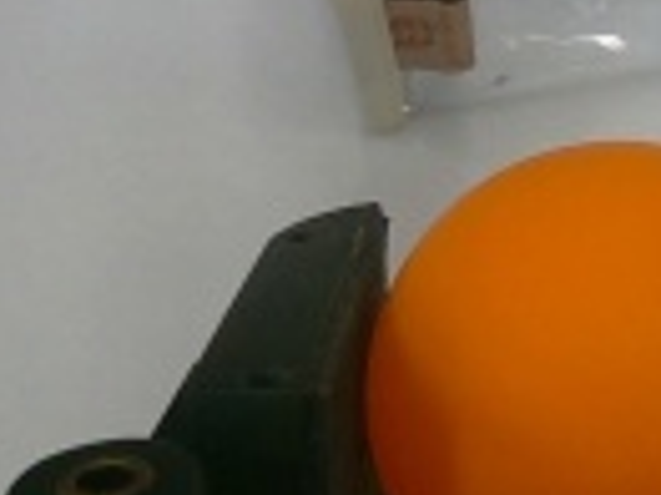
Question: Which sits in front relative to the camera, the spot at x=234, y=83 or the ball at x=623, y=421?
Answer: the ball at x=623, y=421

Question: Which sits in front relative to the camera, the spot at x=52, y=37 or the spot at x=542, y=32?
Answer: the spot at x=542, y=32

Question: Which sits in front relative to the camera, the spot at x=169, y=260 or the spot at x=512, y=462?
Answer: the spot at x=512, y=462

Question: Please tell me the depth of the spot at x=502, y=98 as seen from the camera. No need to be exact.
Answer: 27 centimetres

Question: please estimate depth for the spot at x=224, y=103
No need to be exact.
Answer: 29 centimetres

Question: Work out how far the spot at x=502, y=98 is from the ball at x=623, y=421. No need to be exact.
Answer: 20 centimetres

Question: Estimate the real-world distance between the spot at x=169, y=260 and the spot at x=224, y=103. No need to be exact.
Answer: 4 centimetres

